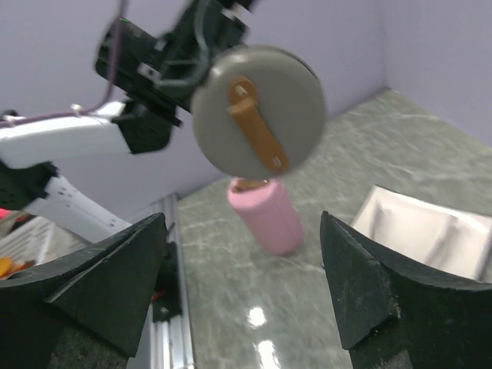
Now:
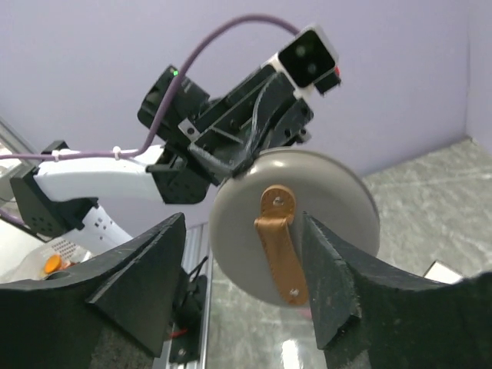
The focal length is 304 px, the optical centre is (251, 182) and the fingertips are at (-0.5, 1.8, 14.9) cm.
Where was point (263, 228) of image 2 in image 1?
[238, 115]
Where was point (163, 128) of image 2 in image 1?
[121, 77]
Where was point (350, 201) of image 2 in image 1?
[299, 77]
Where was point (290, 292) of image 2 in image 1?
[274, 164]
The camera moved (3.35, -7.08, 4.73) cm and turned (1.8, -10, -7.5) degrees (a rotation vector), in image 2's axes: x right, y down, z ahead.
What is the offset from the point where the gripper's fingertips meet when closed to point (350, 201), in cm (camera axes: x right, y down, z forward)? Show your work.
In image 1: (299, 77)
Lens distortion: small
Corrected for the turn = (299, 77) rotated by (-1.8, 10, 7.5) degrees = (368, 94)
Disparity in y = 94 - 201 = -107 px
Pixels from centre = 94 - 182 = -88 px
Depth = (focal length · move down - pixels from centre · move ahead) / disparity = (304 · (-7.08) - (-88) · 4.73) / (-107) = (-2152.32 - (-416.24)) / (-107) = -1736.08 / (-107) = 16.2 cm
Right of the camera = (x - centre x) · depth / focal length = (350 - 251) · 16.2 / 304 = 5.3 cm
Down from the camera = (y - centre y) · depth / focal length = (201 - 182) · 16.2 / 304 = 1.0 cm
Offset = (right, down, depth) - fingertips = (5.3, 1.0, 16.2) - (-0.5, 1.8, 14.9) = (5.8, -0.8, 1.3) cm
Is that point where the fingertips would close? no
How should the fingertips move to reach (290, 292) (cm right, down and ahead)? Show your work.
In image 1: (274, 164)
Lens distortion: small
Corrected for the turn = (274, 164) rotated by (-1.8, 10, 7.5) degrees = (330, 180)
Disparity in y = 180 - 292 = -112 px
Pixels from centre = 180 - 182 = -2 px
Depth = (focal length · move down - pixels from centre · move ahead) / disparity = (304 · (-7.08) - (-2) · 4.73) / (-112) = (-2152.32 - (-9.46)) / (-112) = -2142.86 / (-112) = 19.1 cm
Right of the camera = (x - centre x) · depth / focal length = (290 - 251) · 19.1 / 304 = 2.5 cm
Down from the camera = (y - centre y) · depth / focal length = (292 - 182) · 19.1 / 304 = 6.9 cm
Offset = (right, down, depth) - fingertips = (2.5, 6.9, 19.1) - (-0.5, 1.8, 14.9) = (3.0, 5.1, 4.2) cm
Is that point where the fingertips would close? no
